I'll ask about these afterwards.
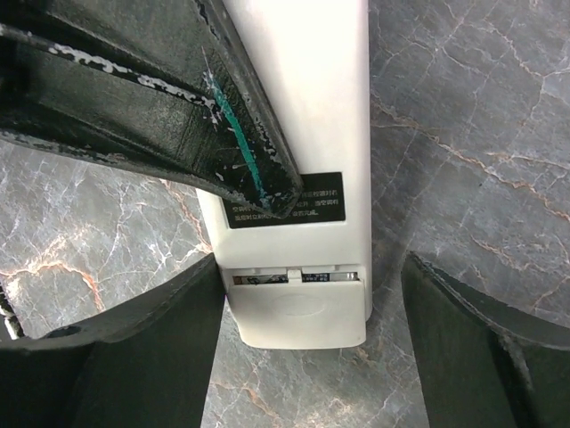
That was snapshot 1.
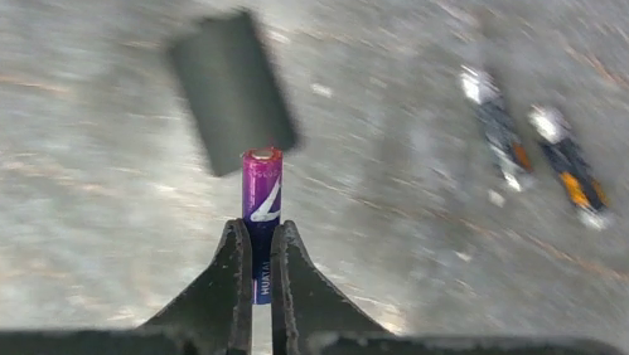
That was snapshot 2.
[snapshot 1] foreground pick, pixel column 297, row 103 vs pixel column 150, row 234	pixel column 297, row 103
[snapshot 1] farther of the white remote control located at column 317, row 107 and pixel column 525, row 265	pixel column 525, row 265
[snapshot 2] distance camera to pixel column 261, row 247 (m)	0.124
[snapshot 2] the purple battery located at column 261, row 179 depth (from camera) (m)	0.138
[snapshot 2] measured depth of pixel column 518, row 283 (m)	0.199
